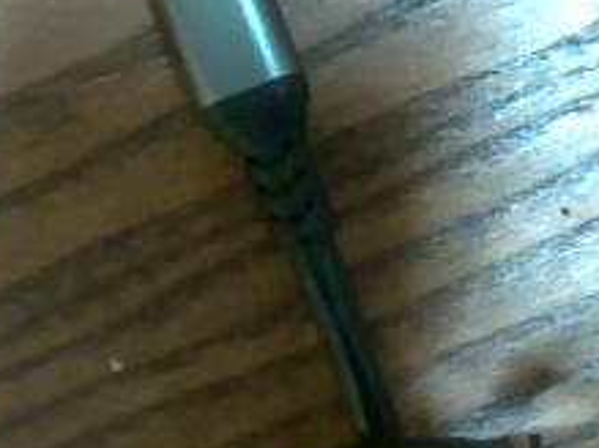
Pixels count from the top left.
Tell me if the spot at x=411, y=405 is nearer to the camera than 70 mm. No.
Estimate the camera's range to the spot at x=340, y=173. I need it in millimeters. 97
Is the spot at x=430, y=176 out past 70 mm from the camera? Yes.
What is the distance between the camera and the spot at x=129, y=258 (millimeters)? 99
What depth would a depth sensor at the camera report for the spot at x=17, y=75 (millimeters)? 97
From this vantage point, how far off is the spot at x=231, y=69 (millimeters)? 88
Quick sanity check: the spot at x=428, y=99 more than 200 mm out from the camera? No.
